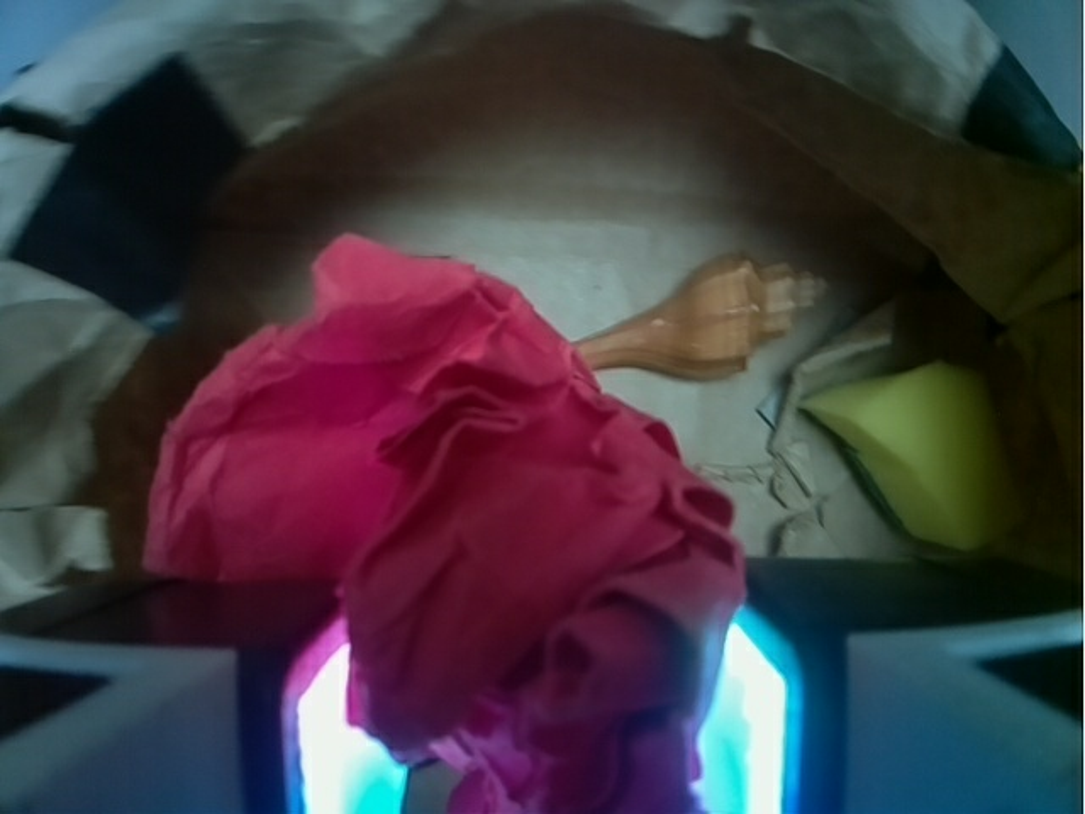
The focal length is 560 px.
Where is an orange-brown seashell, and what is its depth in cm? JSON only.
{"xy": [712, 317], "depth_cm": 16.2}
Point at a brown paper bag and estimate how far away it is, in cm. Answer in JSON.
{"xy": [560, 117], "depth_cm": 16.5}
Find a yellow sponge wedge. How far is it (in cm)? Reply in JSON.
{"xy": [923, 445], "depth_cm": 15.2}
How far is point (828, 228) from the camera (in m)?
0.172
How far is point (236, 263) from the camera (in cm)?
16.3
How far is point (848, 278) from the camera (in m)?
0.173
